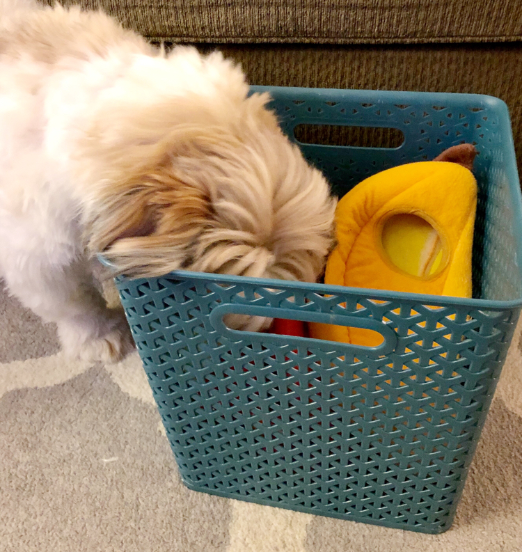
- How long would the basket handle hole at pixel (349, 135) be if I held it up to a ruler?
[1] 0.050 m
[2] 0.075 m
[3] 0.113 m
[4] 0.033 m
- 3
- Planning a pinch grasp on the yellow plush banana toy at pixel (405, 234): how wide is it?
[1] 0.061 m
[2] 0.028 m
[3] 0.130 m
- 3
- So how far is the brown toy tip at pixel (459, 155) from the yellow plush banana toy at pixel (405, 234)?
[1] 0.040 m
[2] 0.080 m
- 2
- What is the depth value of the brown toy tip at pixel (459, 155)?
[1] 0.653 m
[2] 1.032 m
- 1
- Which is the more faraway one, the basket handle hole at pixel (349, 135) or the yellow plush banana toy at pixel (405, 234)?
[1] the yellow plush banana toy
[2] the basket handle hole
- 2
